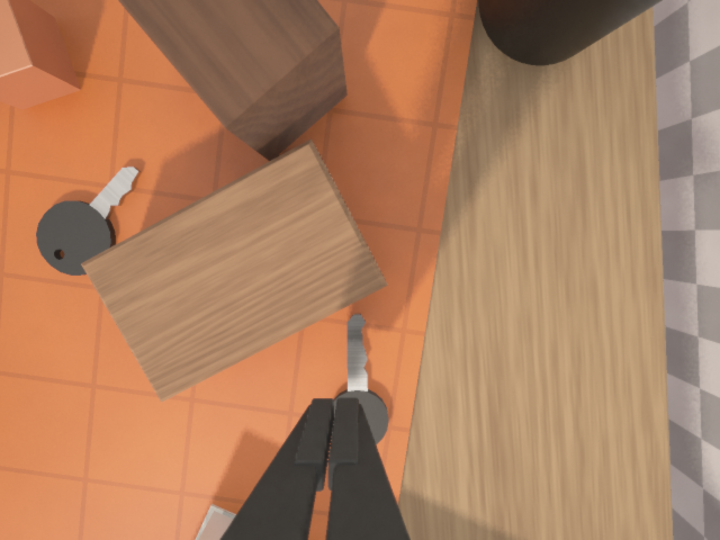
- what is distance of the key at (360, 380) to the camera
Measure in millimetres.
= 162
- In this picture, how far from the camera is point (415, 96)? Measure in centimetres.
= 15.6
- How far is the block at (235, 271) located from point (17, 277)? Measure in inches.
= 3.9
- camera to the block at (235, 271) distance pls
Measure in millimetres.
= 131
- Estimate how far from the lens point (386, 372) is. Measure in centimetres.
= 16.5
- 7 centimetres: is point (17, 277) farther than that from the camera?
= Yes
